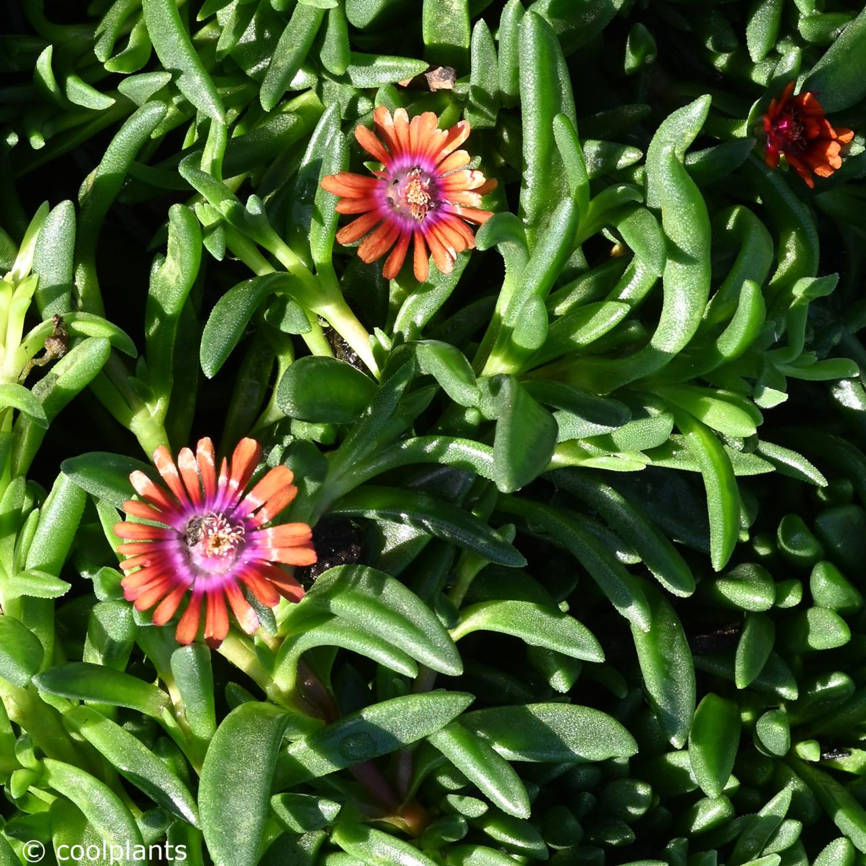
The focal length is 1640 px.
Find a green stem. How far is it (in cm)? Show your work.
Position in the image: (253, 668)
Edges: (225, 639), (292, 709)
Apparent size = √((292 - 225)² + (709 - 639)²) = 97 px
True size ≈ 1.4 cm
Depth = focal length × true size / apparent size = 1640 × 1.4 / 97 = 23.7 cm
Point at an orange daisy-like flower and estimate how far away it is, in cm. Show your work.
Position in the image: (211, 540)
Edges: (160, 624), (260, 446)
Apparent size = √((260 - 160)² + (624 - 446)²) = 204 px
True size ≈ 2.9 cm
Depth = focal length × true size / apparent size = 1640 × 2.9 / 204 = 23.3 cm
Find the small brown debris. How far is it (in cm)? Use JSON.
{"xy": [433, 80], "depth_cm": 26.5}
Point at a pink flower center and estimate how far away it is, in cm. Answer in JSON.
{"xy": [213, 541], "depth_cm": 23.7}
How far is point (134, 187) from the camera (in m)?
0.268
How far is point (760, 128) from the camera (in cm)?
27.4
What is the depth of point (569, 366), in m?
0.251
